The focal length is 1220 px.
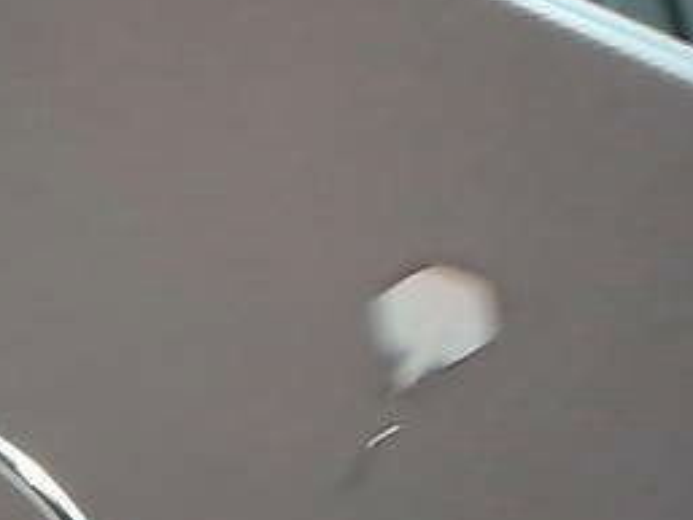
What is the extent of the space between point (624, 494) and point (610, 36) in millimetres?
138

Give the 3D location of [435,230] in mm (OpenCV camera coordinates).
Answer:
(23, -8, 325)

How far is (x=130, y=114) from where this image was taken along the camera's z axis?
12.43 inches

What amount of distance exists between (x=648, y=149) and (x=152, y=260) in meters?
0.136

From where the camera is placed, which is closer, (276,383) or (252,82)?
(252,82)

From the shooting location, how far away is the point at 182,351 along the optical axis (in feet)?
1.167

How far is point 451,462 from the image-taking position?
36.4cm

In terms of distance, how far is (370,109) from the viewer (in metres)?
0.307

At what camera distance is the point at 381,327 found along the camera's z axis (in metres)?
0.343

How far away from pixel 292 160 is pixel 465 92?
0.049 m

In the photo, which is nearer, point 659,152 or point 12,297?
point 659,152

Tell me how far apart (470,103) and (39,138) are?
11.5 centimetres

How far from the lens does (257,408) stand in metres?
0.363

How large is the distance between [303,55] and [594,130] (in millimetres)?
74

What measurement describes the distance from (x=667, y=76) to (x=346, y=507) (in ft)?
0.539

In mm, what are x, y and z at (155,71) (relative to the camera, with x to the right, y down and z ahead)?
(-49, -48, 308)

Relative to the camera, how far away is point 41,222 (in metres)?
0.337

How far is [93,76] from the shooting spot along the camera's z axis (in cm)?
31.1

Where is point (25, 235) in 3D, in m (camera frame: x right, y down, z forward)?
(-0.090, -0.007, 0.341)

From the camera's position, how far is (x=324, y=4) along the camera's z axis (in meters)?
0.294
